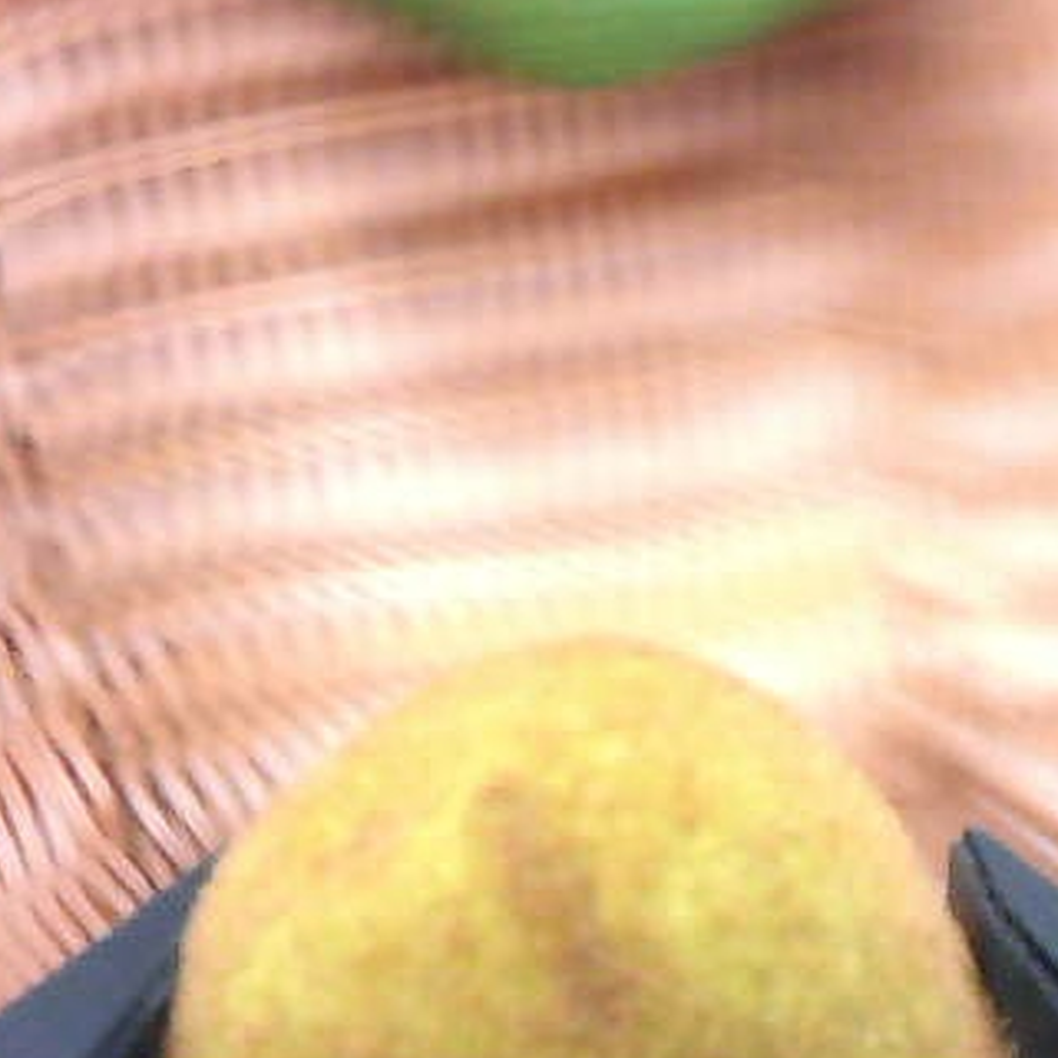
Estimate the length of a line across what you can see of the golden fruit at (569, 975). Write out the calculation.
Physical size: about 4.9 cm
Opposite edges: (180, 975), (976, 975)
Size in pixels = 976 - 180 = 796 px
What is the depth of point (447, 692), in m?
0.096
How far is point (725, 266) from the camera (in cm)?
22.7
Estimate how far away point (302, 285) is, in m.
0.224
